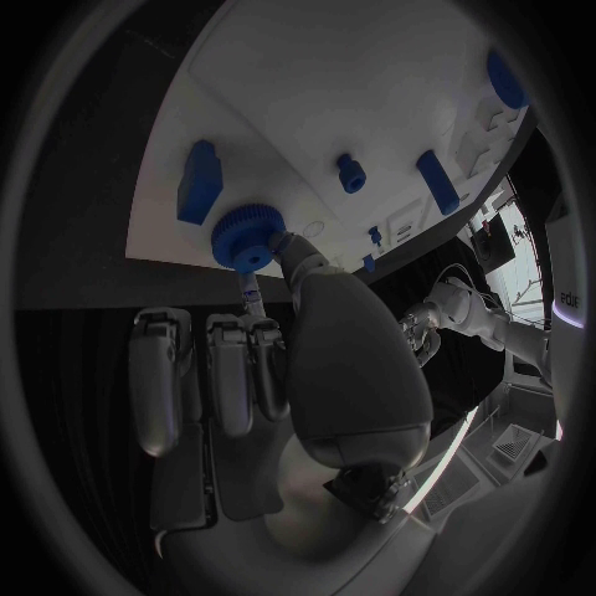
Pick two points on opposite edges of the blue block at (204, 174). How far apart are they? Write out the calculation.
True size ≈ 3.0 cm
Edges: (190, 222), (213, 144)
Size in the image = √((213 - 190)² + (222 - 144)²) = 81 px
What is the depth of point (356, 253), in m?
0.269
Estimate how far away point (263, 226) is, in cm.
11.1
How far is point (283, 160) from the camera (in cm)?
8.2
